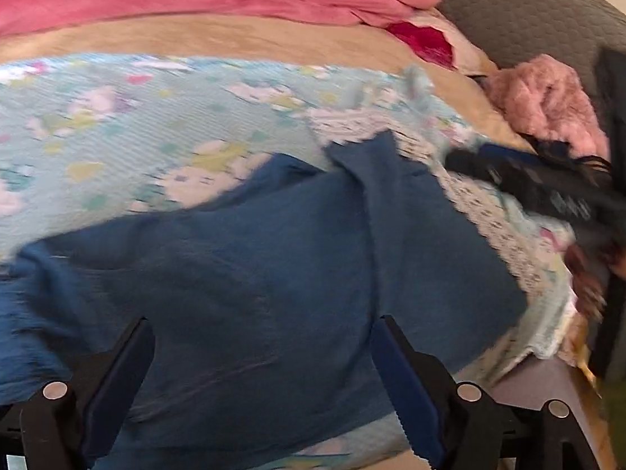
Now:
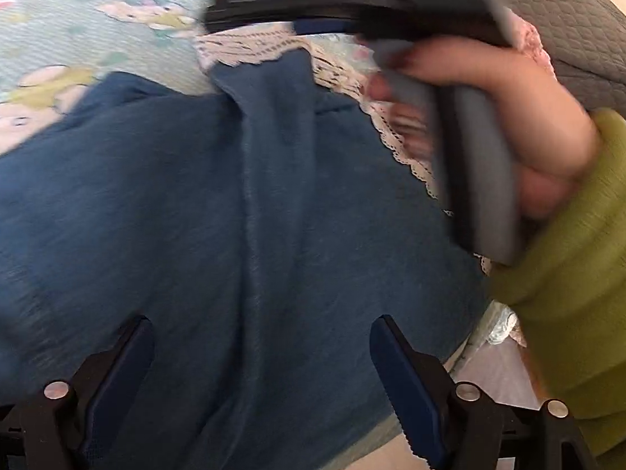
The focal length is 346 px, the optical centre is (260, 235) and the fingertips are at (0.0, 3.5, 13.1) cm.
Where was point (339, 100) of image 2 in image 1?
[416, 167]
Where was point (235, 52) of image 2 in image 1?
[341, 132]
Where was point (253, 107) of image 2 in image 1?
[368, 180]
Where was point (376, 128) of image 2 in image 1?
[441, 186]
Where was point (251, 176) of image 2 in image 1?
[374, 224]
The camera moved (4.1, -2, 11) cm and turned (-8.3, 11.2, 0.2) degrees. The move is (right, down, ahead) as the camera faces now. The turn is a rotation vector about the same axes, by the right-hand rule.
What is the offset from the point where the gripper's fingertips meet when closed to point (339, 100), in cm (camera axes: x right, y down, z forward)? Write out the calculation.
In image 1: (416, 167)
Lens distortion: too large to triangulate
Estimated depth: about 27.9 cm
Right of the camera: about 6.9 cm
Down from the camera: about -11.8 cm
From the fingertips = (right, down, depth) - fingertips = (6.9, -11.8, 27.9) - (0.0, 3.5, 13.1) = (6.9, -15.3, 14.8) cm
Is that point where the fingertips would close? no
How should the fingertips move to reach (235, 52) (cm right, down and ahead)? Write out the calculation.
In image 1: (341, 132)
Lens distortion: too large to triangulate
Estimated depth: about 29.1 cm
Right of the camera: about -2.3 cm
Down from the camera: about -17.1 cm
From the fingertips = (right, down, depth) - fingertips = (-2.3, -17.1, 29.1) - (0.0, 3.5, 13.1) = (-2.3, -20.6, 16.0) cm
Is that point where the fingertips would close? no
